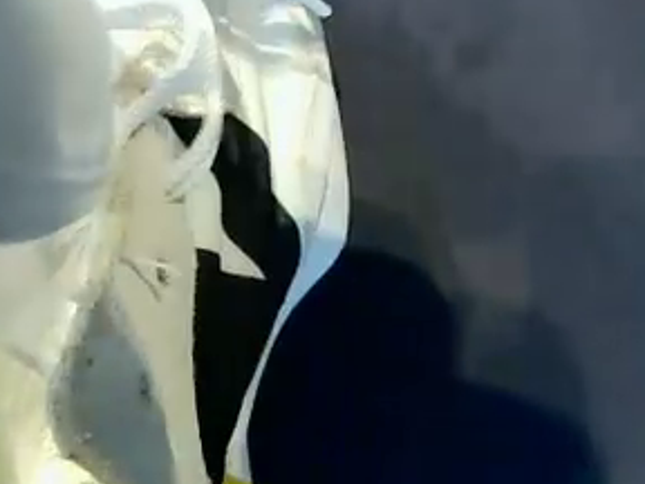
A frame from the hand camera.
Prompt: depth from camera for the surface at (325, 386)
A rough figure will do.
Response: about 0.16 m

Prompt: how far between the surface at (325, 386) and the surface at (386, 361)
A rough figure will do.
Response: about 0.02 m

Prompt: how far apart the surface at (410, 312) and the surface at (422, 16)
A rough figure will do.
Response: about 0.12 m

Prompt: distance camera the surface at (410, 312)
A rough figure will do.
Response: about 0.16 m

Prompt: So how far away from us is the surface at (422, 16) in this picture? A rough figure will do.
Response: about 0.18 m

